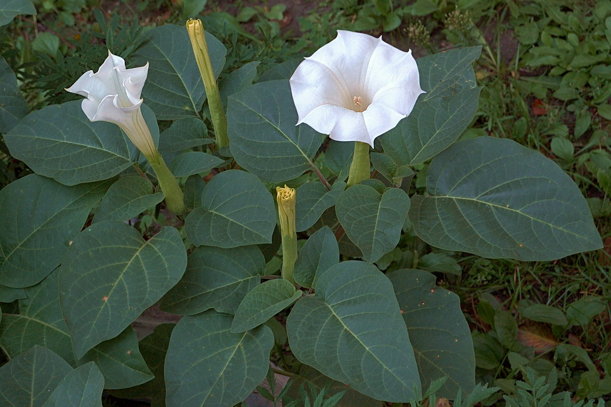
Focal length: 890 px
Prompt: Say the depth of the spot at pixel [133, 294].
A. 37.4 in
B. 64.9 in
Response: A.

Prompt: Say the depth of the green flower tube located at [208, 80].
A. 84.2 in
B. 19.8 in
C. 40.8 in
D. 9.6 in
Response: C.

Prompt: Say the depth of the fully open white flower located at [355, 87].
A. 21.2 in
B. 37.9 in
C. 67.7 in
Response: B.

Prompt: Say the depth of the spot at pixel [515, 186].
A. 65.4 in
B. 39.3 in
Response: B.

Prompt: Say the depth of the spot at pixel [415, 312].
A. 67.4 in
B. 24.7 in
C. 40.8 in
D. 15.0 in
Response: C.

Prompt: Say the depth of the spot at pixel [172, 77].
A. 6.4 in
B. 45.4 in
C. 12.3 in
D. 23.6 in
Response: B.

